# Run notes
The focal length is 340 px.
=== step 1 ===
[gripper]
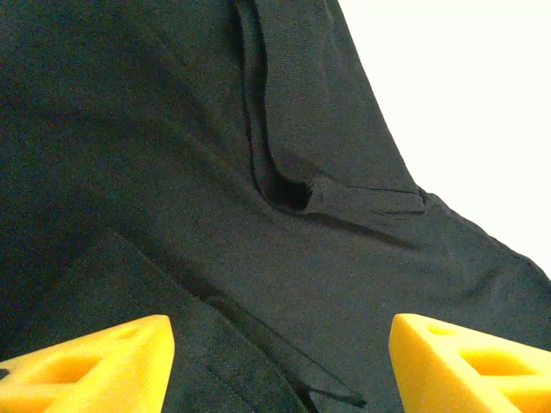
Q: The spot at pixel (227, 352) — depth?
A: 148 mm
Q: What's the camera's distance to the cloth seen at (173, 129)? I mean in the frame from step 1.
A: 144 mm
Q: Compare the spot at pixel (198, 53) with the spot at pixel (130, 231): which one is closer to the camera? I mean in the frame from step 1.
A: the spot at pixel (130, 231)
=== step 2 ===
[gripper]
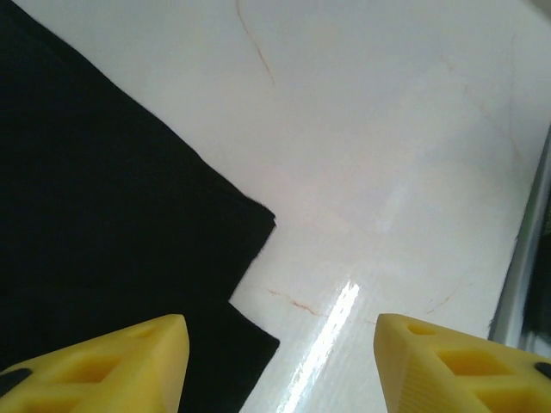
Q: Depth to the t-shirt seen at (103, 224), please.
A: 162 mm
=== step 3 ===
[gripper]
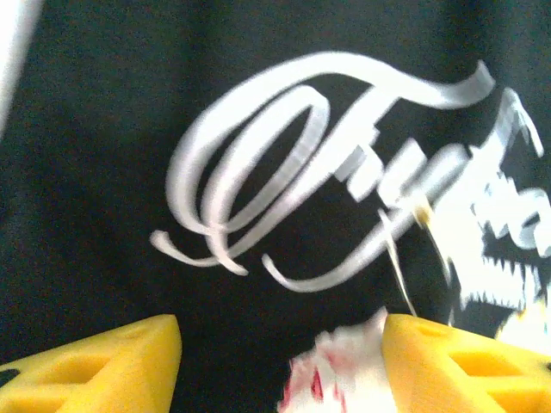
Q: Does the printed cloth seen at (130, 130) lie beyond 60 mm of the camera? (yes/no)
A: yes
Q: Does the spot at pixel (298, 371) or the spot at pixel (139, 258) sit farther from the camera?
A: the spot at pixel (298, 371)
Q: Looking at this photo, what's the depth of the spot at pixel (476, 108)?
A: 121 mm
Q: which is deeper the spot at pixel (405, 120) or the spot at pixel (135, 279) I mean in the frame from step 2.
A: the spot at pixel (405, 120)
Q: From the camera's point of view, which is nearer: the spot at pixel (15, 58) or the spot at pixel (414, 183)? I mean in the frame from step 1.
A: the spot at pixel (15, 58)
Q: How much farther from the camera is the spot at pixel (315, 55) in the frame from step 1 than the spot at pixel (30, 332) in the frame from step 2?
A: 62 mm
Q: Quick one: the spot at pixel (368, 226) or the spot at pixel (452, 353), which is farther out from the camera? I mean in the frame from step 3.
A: the spot at pixel (368, 226)
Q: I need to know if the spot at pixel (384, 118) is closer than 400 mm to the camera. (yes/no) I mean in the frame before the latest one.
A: yes
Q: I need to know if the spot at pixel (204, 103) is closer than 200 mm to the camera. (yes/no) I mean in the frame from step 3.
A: yes
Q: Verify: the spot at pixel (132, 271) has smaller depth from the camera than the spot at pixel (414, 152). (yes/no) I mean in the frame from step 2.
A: yes
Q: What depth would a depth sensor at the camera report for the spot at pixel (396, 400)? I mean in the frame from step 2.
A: 80 mm
